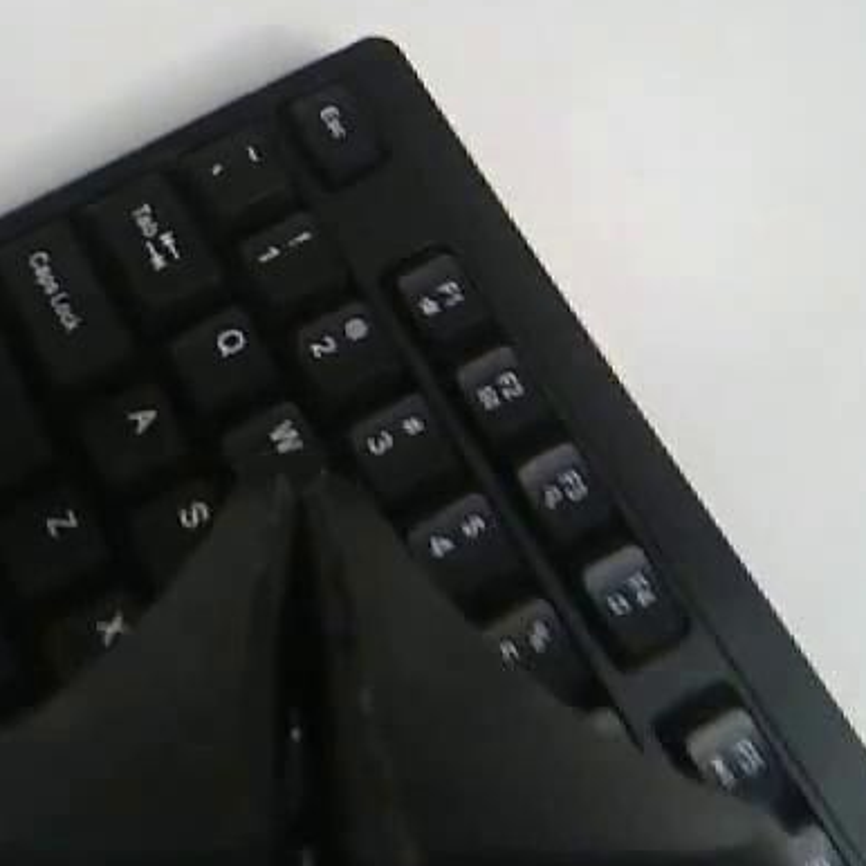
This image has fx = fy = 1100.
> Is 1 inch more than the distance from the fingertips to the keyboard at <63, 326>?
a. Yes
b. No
b
